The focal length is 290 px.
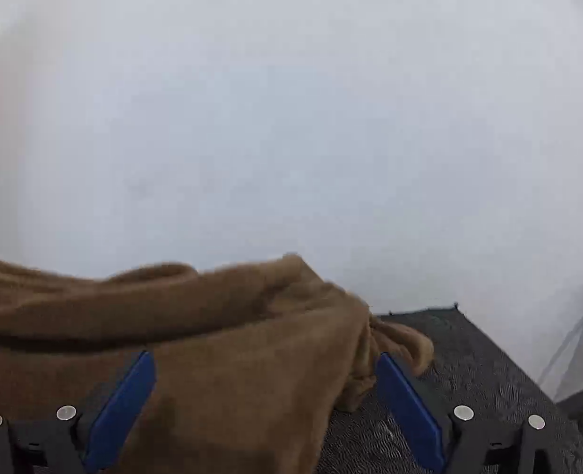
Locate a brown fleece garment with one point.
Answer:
(213, 362)

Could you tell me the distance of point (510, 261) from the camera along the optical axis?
0.615m

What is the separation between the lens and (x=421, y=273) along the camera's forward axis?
60.6 cm

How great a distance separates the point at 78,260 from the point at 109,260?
0.294 feet

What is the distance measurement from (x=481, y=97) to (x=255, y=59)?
0.522 m

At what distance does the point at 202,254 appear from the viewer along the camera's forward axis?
1.811 feet

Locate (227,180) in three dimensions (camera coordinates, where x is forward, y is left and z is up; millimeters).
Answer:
(530, 117, 107)

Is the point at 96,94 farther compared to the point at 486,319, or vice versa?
the point at 486,319

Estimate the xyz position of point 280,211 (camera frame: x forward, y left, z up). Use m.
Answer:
(0.552, 0.020, 0.048)

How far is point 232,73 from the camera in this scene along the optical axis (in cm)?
48.8

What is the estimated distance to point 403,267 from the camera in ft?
1.966

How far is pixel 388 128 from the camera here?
540 mm

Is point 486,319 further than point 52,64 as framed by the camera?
Yes

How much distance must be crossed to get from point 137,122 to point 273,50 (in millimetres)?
297

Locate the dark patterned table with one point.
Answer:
(473,362)

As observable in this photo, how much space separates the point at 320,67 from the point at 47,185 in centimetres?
63.0

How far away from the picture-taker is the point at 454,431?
6.4cm

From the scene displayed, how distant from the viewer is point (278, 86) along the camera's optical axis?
504mm
